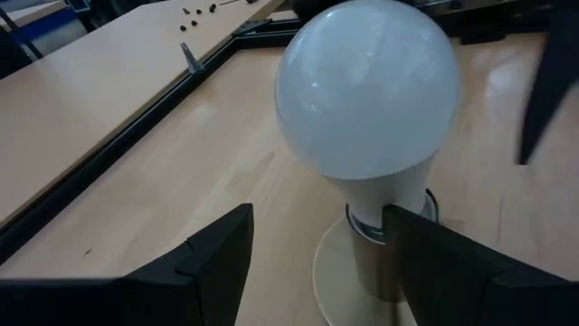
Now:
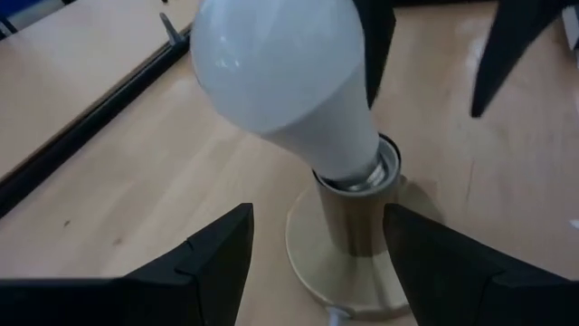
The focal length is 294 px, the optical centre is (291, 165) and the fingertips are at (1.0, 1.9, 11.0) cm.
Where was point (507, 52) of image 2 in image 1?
[549, 103]
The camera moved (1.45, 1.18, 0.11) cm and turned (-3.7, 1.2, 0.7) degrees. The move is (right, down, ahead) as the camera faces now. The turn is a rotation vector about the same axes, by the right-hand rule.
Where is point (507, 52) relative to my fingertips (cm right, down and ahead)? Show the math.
Same point in image 1: (549, 103)
Lens distortion: small
Corrected for the turn = (549, 103) rotated by (3.7, -1.2, -0.7) degrees = (541, 81)
Parallax in x = 541 - 507 = 34 px
Pixels from centre = 541 - 291 = 250 px
Depth = (focal length * move right - pixels from centre * move ahead) / parallax = (294 * 1.45 - 250 * 0.11) / 34 = (426.3 - 27.5) / 34 = 398.8 / 34 = 11.7 cm
Right of the camera = (x - centre x) * depth / focal length = (507 - 291) * 11.7 / 294 = 8.6 cm
Down from the camera = (y - centre y) * depth / focal length = (52 - 165) * 11.7 / 294 = -4.5 cm
From the fingertips = (right, down, depth) - fingertips = (8.6, -4.5, 11.7) - (1.0, 1.9, 11.0) = (7.6, -6.4, 0.7) cm
Is that point where the fingertips would close? no
